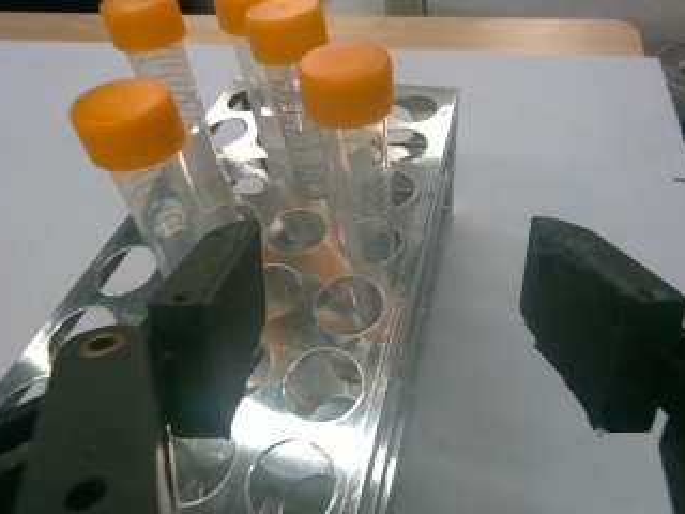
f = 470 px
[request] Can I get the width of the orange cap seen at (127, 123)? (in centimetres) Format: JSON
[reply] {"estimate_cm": 2.0}
